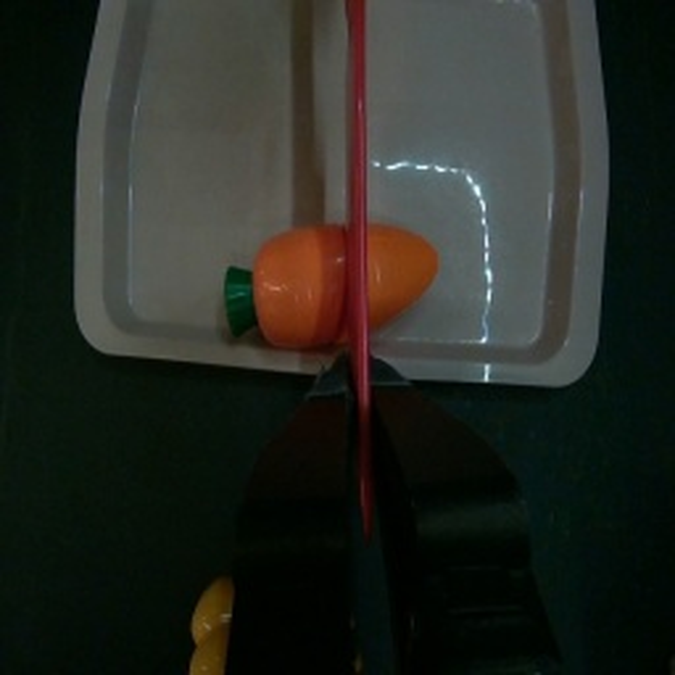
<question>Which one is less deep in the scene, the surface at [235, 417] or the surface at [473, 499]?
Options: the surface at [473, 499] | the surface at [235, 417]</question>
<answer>the surface at [473, 499]</answer>
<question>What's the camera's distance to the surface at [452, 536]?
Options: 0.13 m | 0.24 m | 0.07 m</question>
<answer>0.07 m</answer>
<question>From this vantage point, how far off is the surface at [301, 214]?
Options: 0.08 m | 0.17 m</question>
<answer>0.17 m</answer>
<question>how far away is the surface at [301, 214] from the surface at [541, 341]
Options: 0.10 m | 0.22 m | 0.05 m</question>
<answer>0.10 m</answer>
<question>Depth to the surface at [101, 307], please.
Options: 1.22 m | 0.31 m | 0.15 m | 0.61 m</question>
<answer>0.15 m</answer>
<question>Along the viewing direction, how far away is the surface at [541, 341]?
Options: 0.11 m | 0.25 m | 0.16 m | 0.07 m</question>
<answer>0.16 m</answer>
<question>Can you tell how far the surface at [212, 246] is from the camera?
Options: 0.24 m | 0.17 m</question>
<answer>0.17 m</answer>
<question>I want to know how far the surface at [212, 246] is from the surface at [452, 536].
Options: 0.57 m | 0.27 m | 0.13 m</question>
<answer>0.13 m</answer>
